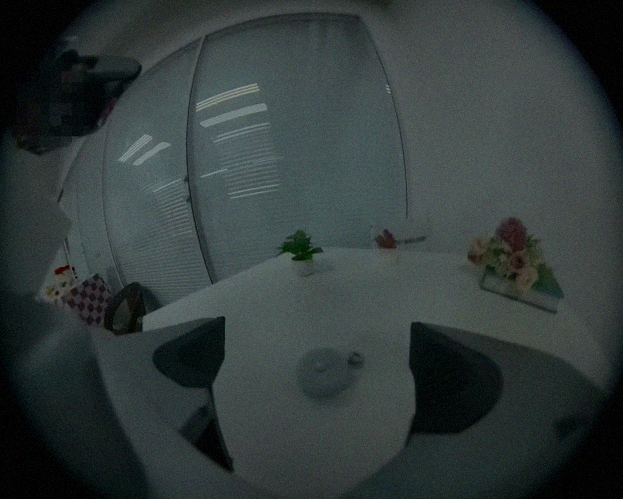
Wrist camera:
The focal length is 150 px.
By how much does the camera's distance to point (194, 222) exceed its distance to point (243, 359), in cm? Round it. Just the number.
47
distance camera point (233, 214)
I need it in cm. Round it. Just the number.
64
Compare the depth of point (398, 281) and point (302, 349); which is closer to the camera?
point (302, 349)
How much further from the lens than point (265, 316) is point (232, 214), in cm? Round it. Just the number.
41
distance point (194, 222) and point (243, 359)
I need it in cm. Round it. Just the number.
74
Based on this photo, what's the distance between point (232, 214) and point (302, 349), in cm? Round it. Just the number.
67
